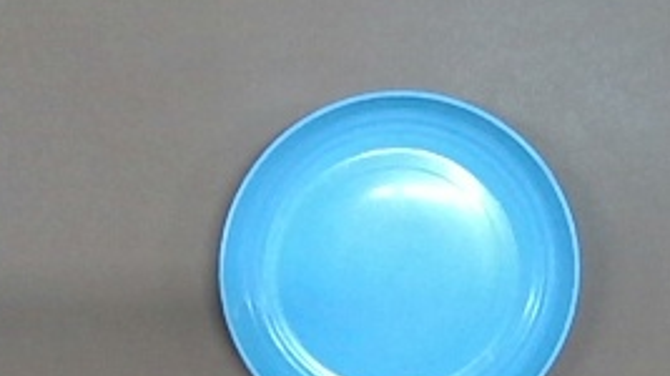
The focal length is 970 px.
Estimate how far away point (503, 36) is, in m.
0.536
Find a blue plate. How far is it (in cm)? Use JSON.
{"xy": [400, 264], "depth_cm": 55.2}
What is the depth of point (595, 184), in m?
0.546
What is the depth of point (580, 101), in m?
0.540
